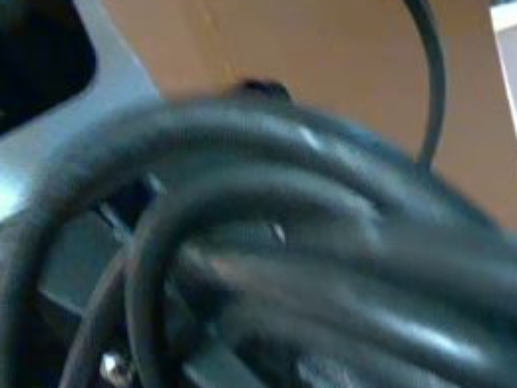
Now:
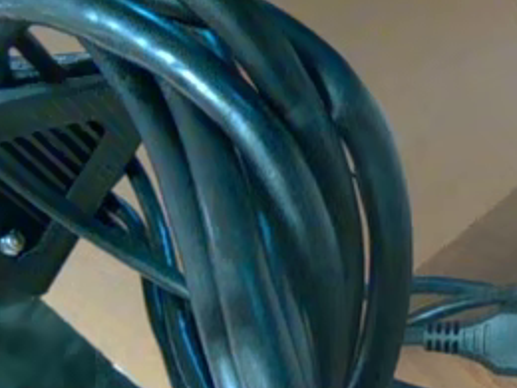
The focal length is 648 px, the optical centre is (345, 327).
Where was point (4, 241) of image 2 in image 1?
moved
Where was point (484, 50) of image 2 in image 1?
[468, 148]
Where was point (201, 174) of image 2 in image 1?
moved
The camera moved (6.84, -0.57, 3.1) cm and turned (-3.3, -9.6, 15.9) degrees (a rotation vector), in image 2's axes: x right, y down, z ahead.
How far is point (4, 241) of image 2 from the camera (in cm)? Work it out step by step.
In image 1: it moved, so can't triangulate
Depth: about 18.7 cm
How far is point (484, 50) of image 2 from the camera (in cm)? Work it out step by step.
In image 1: (468, 148)
Lens distortion: small
With the camera's turn undone = (468, 148) rotated by (3.3, 9.6, -15.9) degrees = (524, 55)
Shift in x = 524 - 484 = 40 px
Pixels from centre = 524 - 345 = 179 px
Depth = (focal length * move right - pixels from centre * move ahead) / shift = (648 * 6.84 - 179 * 3.1) / 40 = (4432.32 - 554.9) / 40 = 3877.42 / 40 = 96.9 cm
